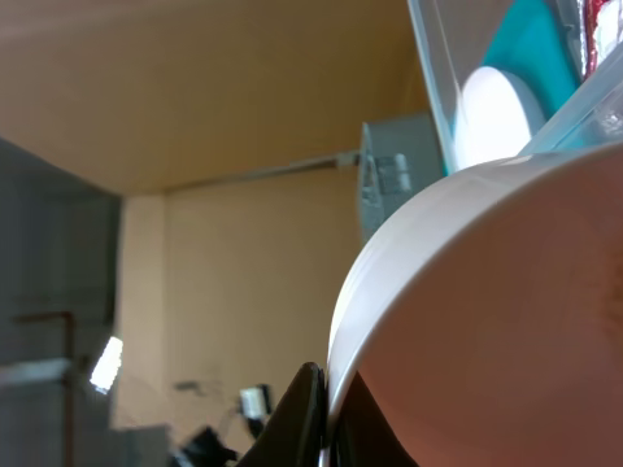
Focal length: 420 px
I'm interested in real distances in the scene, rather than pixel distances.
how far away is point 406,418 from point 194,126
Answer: about 811 millimeters
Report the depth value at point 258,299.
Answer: about 1084 millimeters
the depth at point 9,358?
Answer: about 2324 millimeters
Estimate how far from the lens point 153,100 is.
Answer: about 745 millimeters
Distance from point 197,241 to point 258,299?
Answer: about 217 millimeters
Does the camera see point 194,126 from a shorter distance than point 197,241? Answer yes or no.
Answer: yes
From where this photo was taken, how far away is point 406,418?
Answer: about 128 millimeters
